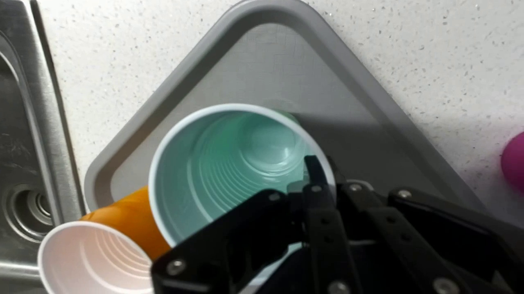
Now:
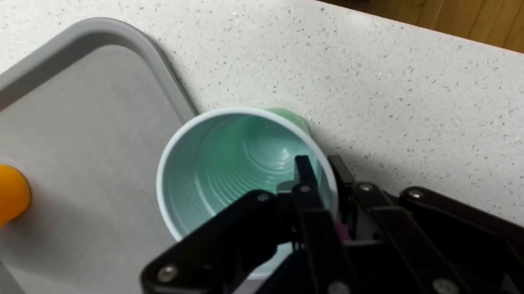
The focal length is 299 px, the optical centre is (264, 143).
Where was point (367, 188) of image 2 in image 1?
on the gripper
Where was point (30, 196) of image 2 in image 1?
hidden
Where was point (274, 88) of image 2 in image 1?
[444, 19]
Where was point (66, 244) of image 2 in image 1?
hidden
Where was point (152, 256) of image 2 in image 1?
hidden
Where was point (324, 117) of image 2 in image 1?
[507, 35]
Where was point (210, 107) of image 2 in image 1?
[372, 60]
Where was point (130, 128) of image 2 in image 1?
[290, 105]
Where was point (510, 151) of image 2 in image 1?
out of view
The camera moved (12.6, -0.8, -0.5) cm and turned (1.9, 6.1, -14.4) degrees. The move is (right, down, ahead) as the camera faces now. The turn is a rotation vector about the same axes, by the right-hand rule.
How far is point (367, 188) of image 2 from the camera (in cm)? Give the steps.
Match in image 1: it moves with the camera, so can't triangulate
Estimated depth ≈ 12.5 cm
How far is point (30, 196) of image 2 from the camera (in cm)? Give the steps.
Match in image 1: hidden, so can't triangulate
Estimated depth ≈ 30.5 cm
